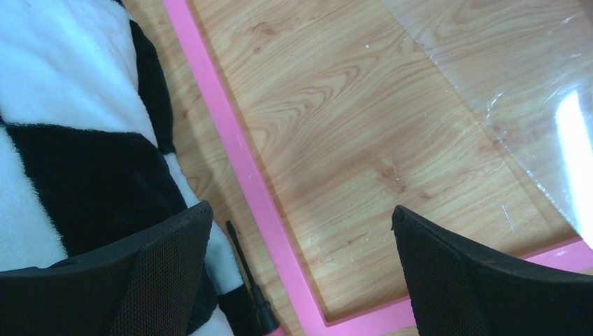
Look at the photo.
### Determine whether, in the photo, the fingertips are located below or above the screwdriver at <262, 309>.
above

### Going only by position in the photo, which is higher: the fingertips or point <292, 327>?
the fingertips

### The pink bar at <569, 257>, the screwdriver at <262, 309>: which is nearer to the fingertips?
closer: the screwdriver

